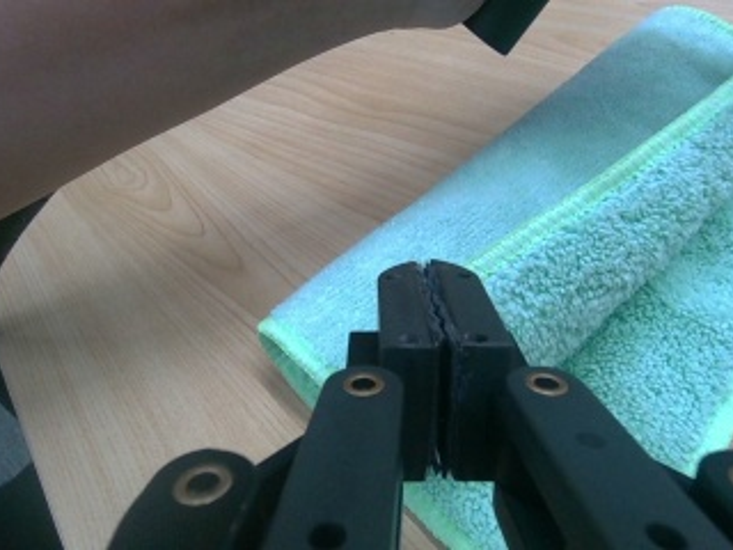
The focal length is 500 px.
### I'd like the distance from the camera to the towel at (674,195). Measure in centimeters. Round it.
About 14 cm

### How far does the camera sit from the spot at pixel (697,450)? Measure in centimeters. Round it.
About 12 cm

### How far is the spot at pixel (431,363) from where the picture was taken? Measure in centimeters. Round it.
About 8 cm

### Is the spot at pixel (631,372) located more distant from the camera compared to the spot at pixel (62,468)? True or false?
False

### Find which of the spot at pixel (232,156) and the spot at pixel (718,381) lies farther from the camera.
The spot at pixel (232,156)

### distance from camera to the spot at pixel (12,120)? Measure in centimeters. Round it.
About 14 cm

### I want to know how far the towel at (674,195) is from the spot at pixel (62,468). Measure in centimeters. Round it.
About 21 cm

